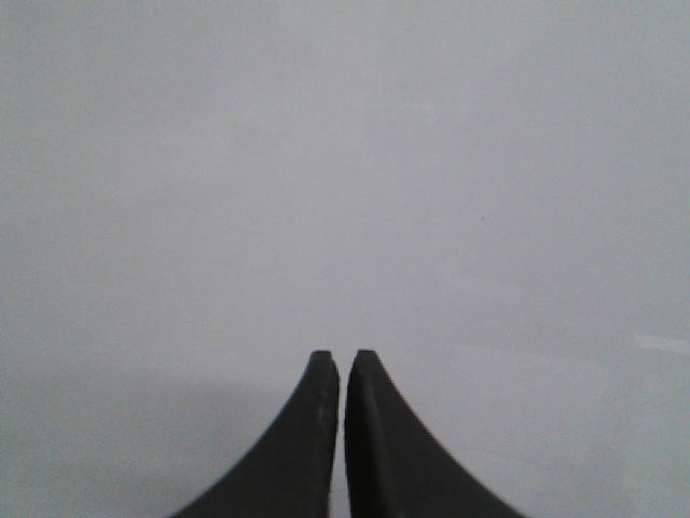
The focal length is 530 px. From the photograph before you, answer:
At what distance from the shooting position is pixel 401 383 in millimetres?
225

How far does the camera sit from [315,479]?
0.068 meters

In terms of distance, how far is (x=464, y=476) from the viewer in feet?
0.231

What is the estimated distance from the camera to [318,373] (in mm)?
99

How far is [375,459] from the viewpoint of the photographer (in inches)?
2.91

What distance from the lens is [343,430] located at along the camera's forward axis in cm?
10.2

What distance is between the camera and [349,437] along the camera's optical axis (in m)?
0.096

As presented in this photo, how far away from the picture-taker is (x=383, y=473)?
0.070m

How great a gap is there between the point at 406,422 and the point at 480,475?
159 mm

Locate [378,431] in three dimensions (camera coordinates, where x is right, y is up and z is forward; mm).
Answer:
(5, -29, 81)

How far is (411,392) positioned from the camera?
22.5cm

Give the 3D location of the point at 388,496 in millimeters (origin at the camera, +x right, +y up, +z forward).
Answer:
(5, -31, 65)

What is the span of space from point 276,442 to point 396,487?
0.064 ft

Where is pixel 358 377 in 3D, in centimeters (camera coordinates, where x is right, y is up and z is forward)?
(0.2, -2.6, 9.9)
